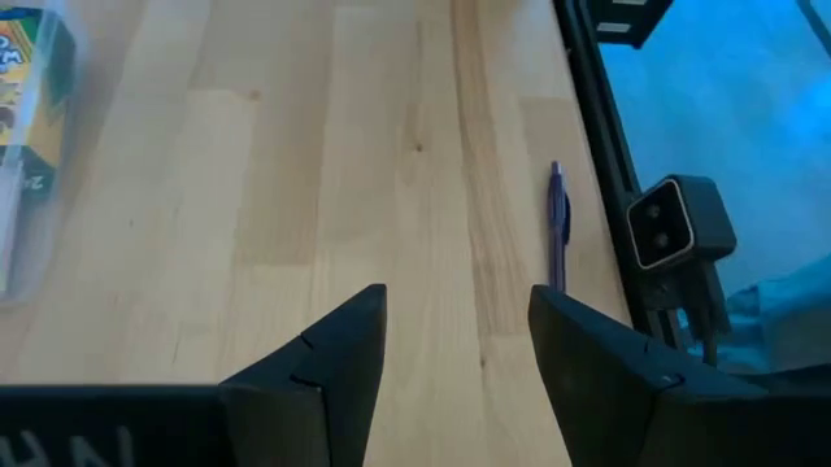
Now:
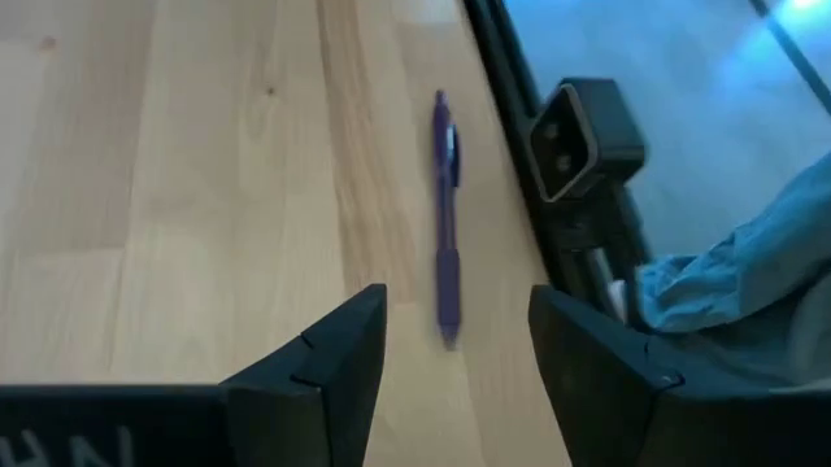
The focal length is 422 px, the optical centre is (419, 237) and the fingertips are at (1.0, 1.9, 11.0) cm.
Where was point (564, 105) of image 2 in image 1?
[668, 196]
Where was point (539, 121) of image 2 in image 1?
[641, 201]
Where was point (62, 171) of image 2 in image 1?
[266, 198]
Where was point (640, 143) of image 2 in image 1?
[733, 237]
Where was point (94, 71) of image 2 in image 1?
[286, 120]
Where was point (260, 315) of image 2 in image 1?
[413, 335]
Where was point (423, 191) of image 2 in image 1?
[539, 244]
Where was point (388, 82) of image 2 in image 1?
[513, 150]
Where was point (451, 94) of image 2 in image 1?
[563, 165]
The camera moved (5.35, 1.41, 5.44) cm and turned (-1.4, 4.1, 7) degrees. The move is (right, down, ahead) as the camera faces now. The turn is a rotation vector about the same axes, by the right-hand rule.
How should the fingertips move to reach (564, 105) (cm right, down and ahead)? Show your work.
Match in image 1: (668, 196)
Lens distortion: small
With the camera's turn undone = (668, 196) rotated by (1.4, -4.1, -7) degrees = (623, 160)
Parallax in x = 623 - 564 = 59 px
Pixels from centre = 623 - 419 = 204 px
Depth = (focal length * move right - pixels from centre * move ahead) / parallax = (422 * 5.35 - 204 * 5.44) / 59 = (2257.7 - 1109.76) / 59 = 1147.94 / 59 = 19.5 cm
Right of the camera = (x - centre x) * depth / focal length = (564 - 419) * 19.5 / 422 = 6.7 cm
Down from the camera = (y - centre y) * depth / focal length = (105 - 237) * 19.5 / 422 = -6.1 cm
From the fingertips = (right, down, depth) - fingertips = (6.7, -6.1, 19.5) - (1.0, 1.9, 11.0) = (5.7, -8.0, 8.5) cm
Between the fingers? no
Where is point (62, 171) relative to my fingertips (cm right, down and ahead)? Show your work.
Match in image 1: (266, 198)
Lens distortion: small
With the camera's turn undone = (266, 198) rotated by (1.4, -4.1, -7) degrees = (226, 208)
Parallax in x = 226 - 62 = 164 px
Pixels from centre = 226 - 419 = -193 px
Depth = (focal length * move right - pixels from centre * move ahead) / parallax = (422 * 5.35 - (-193) * 5.44) / 164 = (2257.7 - (-1049.92)) / 164 = 3307.62 / 164 = 20.2 cm
Right of the camera: about -17.3 cm
Down from the camera: about -3.2 cm
From the fingertips = (right, down, depth) - fingertips = (-17.3, -3.2, 20.2) - (1.0, 1.9, 11.0) = (-18.3, -5.1, 9.2) cm
Between the fingers? no
